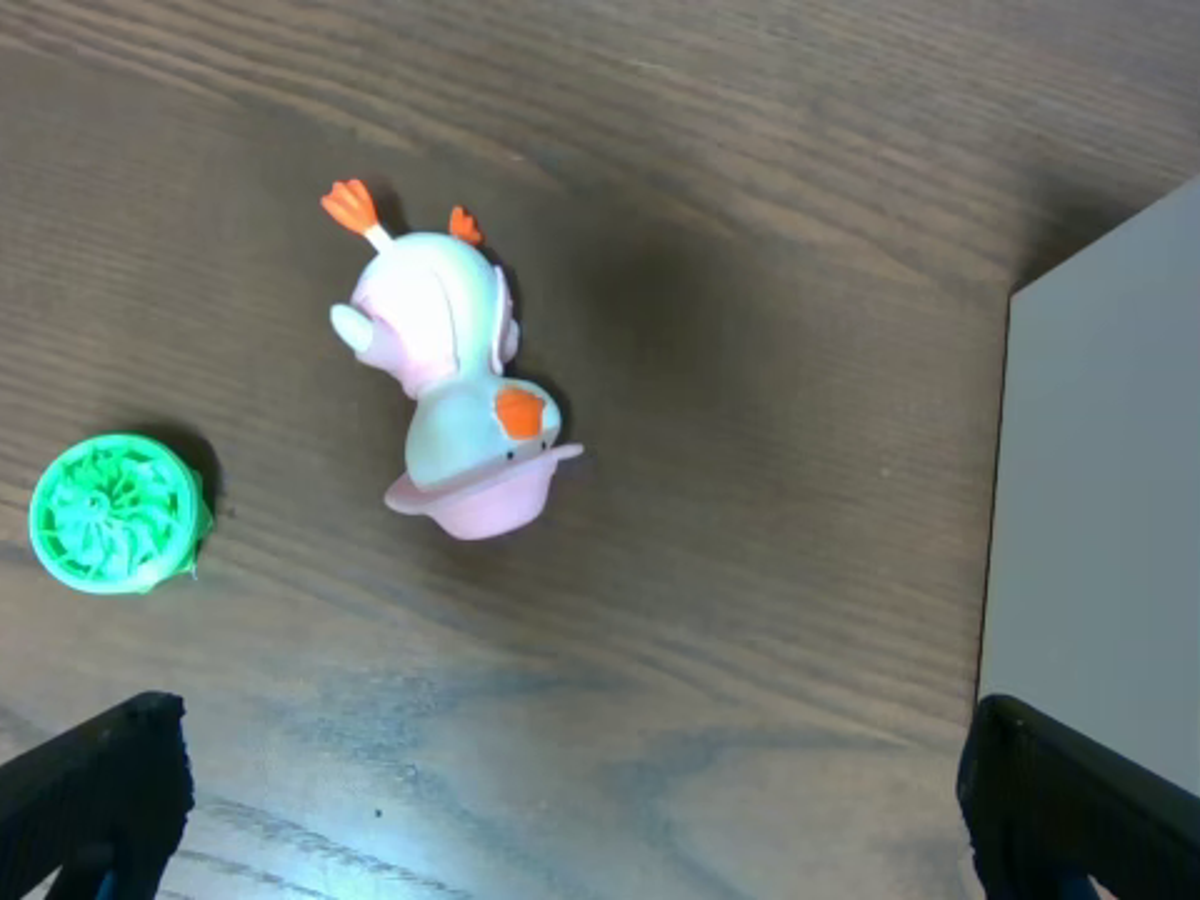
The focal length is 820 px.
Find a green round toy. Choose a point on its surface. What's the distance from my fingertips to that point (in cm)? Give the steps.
Where the fingertips would meet: pixel (555, 739), depth ≈ 9.5 cm
Green round toy: pixel (121, 521), depth ≈ 25.7 cm
Forward = object depth - fingertip depth = 25.7 - 9.5 = 16.2 cm
Right of the fingertips ≈ -14.0 cm
Down from the fingertips ≈ -1.2 cm
Total distance = sqrt(forward^2 + right^2 + down^2) = sqrt(16.2^2 + (-14.0)^2 + (-1.2)^2) = 21.4 cm
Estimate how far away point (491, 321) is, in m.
0.270
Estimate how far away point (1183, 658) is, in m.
0.207
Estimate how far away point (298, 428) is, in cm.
29.7
